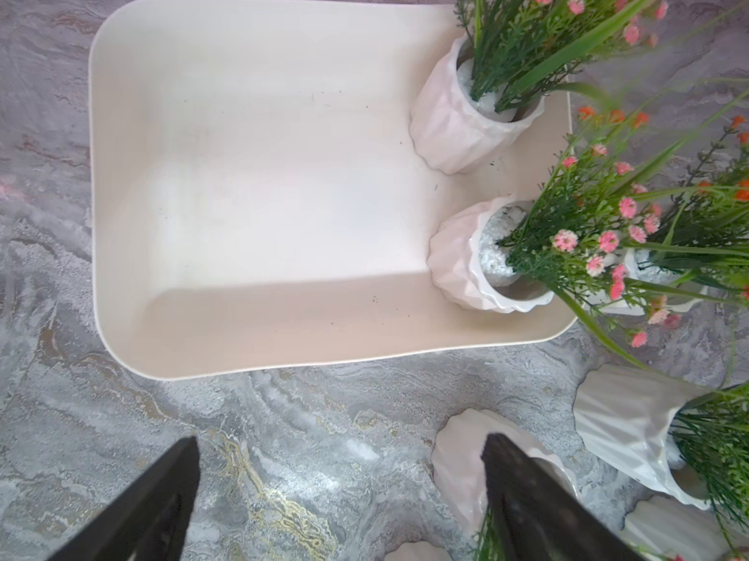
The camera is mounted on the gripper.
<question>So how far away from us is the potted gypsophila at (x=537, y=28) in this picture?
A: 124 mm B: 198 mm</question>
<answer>B</answer>
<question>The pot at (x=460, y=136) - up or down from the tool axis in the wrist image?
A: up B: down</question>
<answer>A</answer>
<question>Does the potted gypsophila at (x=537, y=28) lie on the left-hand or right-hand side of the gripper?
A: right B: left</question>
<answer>A</answer>
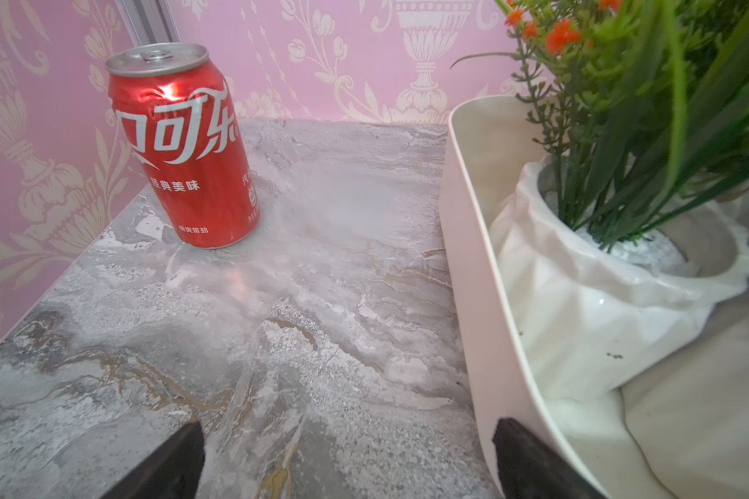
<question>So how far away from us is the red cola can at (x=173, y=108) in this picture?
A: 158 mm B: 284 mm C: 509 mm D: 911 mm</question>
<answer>A</answer>
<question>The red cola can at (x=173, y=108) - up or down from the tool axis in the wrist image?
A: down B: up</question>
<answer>B</answer>
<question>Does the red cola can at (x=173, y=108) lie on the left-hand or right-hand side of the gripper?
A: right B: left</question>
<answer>B</answer>
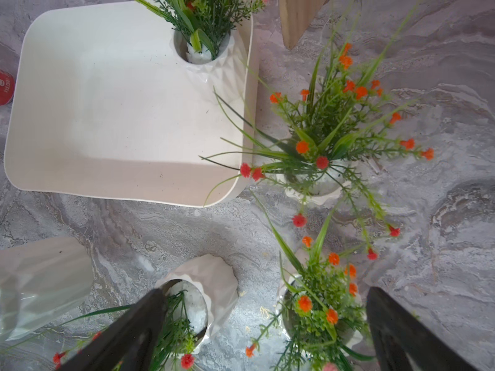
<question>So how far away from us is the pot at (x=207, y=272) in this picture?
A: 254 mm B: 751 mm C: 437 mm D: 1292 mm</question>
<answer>A</answer>
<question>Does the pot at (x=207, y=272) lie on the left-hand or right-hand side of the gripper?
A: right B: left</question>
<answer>B</answer>
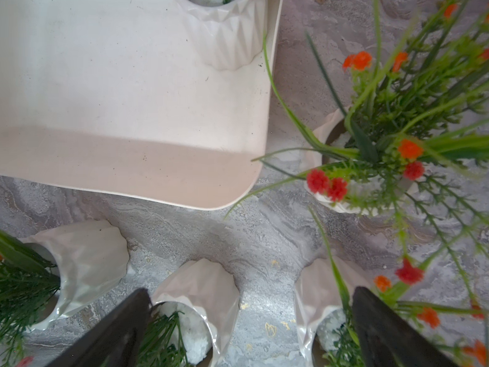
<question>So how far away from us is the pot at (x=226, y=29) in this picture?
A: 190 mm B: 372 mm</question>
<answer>A</answer>
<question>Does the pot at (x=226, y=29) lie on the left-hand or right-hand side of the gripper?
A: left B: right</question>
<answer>A</answer>
